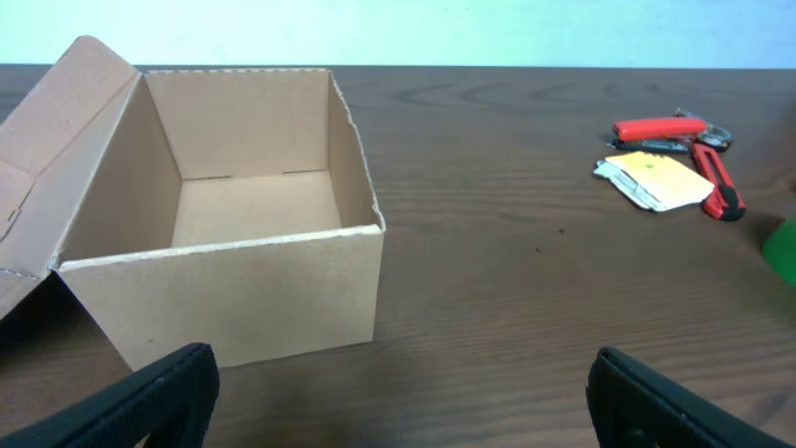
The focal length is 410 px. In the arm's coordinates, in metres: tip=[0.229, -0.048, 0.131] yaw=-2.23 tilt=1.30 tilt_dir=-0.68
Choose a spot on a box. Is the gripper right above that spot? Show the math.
Box: pixel (189, 198)
Going straight down, the gripper lands: below the picture
Error right in the picture ≈ -0.165 m
Error up in the picture ≈ 0.218 m
Picture right, in the arm's axes = (cos(yaw), sin(yaw)) = (cos(-2.23), sin(-2.23)) = (-0.612, -0.790)
Picture up, in the arm's axes = (-sin(yaw), cos(yaw)) = (0.790, -0.612)
Move = error right × picture right + error up × picture up = -0.165 × (-0.612, -0.790) + 0.218 × (0.790, -0.612) = (0.273, -0.003) m
New position = tip + move = (0.229, -0.048) + (0.273, -0.003) = (0.502, -0.051) m
Length of the move = √(0.273² + (-0.003)²) = 0.273 m
Lined up (within 0.02 m)? 0.273 ≥ 0.02, so no
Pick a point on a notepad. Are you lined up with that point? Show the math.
Notepad: pixel (653, 179)
Going straight down, the gripper lands: below the picture
Error right in the picture ≈ 0.266 m
Error up in the picture ≈ 0.283 m
Picture right, in the arm's axes = (cos(yaw), sin(yaw)) = (cos(-2.23), sin(-2.23)) = (-0.612, -0.790)
Picture up, in the arm's axes = (-sin(yaw), cos(yaw)) = (0.790, -0.612)
Move = error right × picture right + error up × picture up = 0.266 × (-0.612, -0.790) + 0.283 × (0.790, -0.612) = (0.061, -0.383) m
New position = tip + move = (0.229, -0.048) + (0.061, -0.383) = (0.290, -0.431) m
Length of the move = √(0.061² + (-0.383)²) = 0.388 m
Lined up (within 0.02 m)? 0.388 ≥ 0.02, so no
